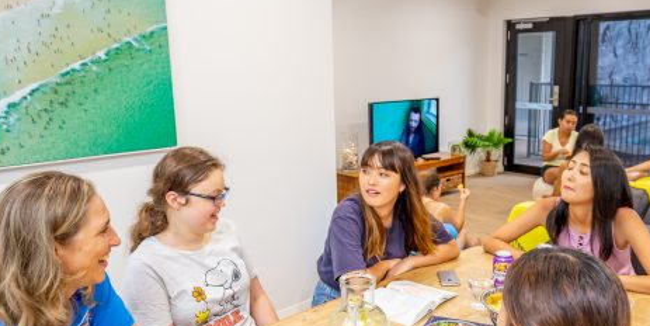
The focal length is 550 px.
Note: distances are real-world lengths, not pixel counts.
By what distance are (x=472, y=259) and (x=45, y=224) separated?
56.5 inches

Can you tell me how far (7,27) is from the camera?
7.12 ft

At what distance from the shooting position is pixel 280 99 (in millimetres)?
2970

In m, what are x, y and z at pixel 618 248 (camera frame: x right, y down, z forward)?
(1.08, 0.31, 1.91)

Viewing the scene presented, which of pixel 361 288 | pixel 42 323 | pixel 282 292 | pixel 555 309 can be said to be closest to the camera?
pixel 555 309

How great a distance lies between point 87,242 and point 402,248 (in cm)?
120

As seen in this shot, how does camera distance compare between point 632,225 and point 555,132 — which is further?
point 555,132

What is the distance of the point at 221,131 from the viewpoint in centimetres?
277

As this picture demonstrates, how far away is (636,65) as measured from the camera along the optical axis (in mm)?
5856

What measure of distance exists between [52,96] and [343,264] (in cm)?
131

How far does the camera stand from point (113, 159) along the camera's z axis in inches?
97.7

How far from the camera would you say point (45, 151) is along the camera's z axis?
2.29m

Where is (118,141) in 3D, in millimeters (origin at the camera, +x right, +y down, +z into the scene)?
(-854, -89, 2455)

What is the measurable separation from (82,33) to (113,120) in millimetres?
358

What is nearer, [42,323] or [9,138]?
[42,323]

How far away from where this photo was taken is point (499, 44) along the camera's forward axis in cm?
711

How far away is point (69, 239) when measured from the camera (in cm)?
117

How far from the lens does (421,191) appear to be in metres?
2.11

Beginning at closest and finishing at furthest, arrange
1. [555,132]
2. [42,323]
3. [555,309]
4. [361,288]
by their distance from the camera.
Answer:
1. [555,309]
2. [42,323]
3. [361,288]
4. [555,132]

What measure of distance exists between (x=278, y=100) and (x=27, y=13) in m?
1.16

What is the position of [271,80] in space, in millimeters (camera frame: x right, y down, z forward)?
(-263, -422, 2922)

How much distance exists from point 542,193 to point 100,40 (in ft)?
12.8

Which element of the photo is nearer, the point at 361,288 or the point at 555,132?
the point at 361,288
